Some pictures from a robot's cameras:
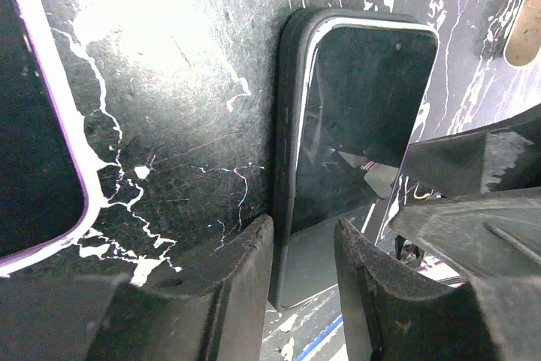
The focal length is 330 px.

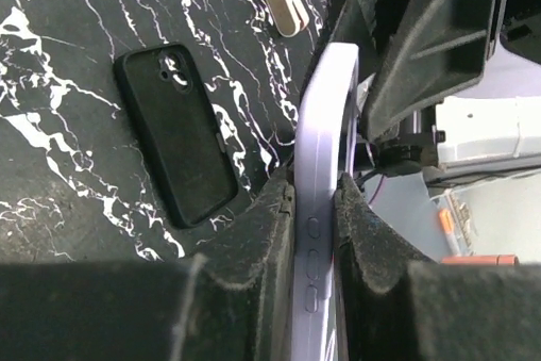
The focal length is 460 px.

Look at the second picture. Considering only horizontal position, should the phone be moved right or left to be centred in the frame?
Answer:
Right.
